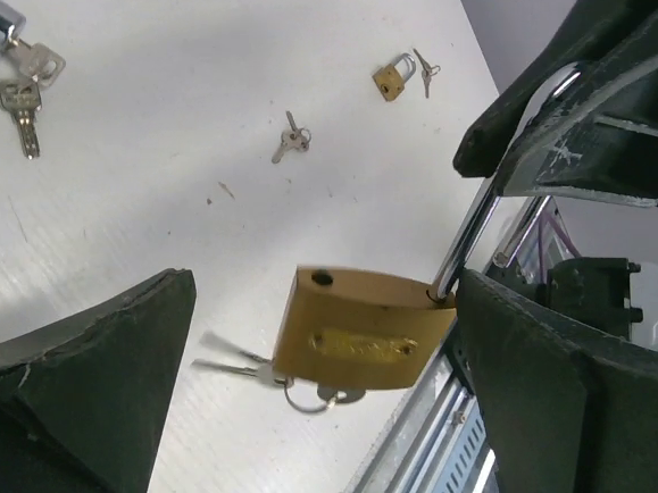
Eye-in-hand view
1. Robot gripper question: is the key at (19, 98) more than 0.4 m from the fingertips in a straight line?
no
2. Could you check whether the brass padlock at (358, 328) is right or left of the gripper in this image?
right
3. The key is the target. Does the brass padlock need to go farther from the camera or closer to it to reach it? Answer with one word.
farther
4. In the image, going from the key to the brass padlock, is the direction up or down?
down
